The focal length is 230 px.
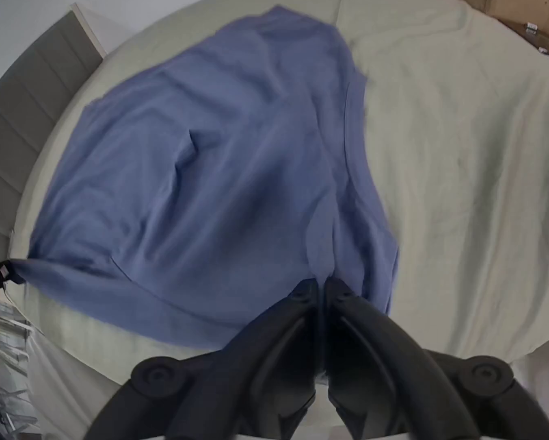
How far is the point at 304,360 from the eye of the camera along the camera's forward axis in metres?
0.079

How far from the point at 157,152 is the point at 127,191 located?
0.205ft

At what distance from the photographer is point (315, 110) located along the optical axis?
8.06 inches

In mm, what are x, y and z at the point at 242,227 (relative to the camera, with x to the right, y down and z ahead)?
(-27, 6, 190)

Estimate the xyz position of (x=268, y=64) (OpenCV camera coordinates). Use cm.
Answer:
(-1.5, -19.2, 24.6)

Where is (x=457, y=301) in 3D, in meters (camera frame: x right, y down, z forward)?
(0.123, 0.063, 0.122)

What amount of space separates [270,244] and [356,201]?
0.240 ft

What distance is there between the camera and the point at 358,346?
0.066m

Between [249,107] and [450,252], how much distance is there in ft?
0.774

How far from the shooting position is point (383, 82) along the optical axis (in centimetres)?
20.5

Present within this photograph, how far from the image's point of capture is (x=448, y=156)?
0.515ft

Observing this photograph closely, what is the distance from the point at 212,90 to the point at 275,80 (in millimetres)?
85

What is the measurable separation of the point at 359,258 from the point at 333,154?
8.8 cm

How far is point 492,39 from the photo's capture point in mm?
186

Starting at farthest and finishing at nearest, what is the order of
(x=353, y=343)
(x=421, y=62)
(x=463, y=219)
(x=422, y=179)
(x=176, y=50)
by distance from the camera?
(x=176, y=50)
(x=421, y=62)
(x=422, y=179)
(x=463, y=219)
(x=353, y=343)

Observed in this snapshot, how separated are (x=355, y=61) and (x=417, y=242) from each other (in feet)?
0.768

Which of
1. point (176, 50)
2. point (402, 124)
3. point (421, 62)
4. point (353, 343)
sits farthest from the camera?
point (176, 50)

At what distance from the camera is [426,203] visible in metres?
0.152

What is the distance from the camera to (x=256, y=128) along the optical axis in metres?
0.217

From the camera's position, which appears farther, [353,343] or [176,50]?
[176,50]

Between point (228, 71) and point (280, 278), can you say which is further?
point (228, 71)

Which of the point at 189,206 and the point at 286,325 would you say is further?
the point at 189,206

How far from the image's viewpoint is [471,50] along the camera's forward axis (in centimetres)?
18.9
